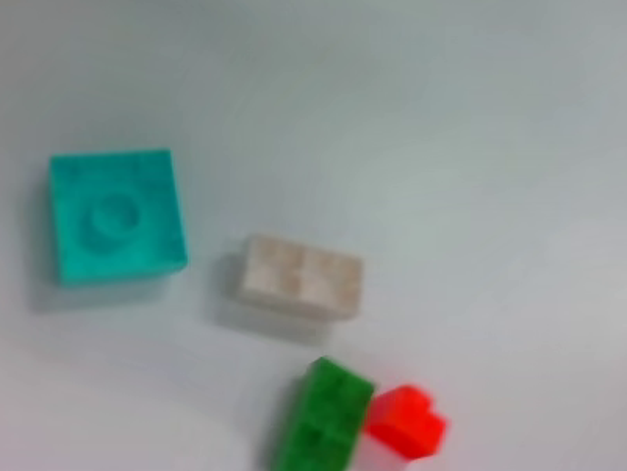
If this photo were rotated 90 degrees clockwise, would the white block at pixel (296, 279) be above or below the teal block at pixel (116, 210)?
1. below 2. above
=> 1
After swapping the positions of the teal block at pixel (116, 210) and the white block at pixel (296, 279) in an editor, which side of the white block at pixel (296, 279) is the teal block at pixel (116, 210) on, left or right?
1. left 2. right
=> 2
